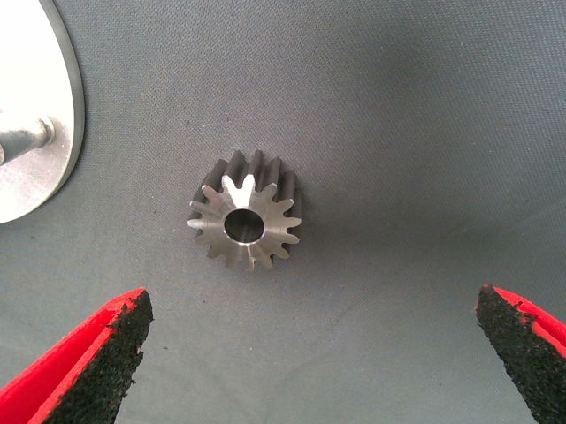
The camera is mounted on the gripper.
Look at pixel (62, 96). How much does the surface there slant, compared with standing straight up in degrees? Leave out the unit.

88

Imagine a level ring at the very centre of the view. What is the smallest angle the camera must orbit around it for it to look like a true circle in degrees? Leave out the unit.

29

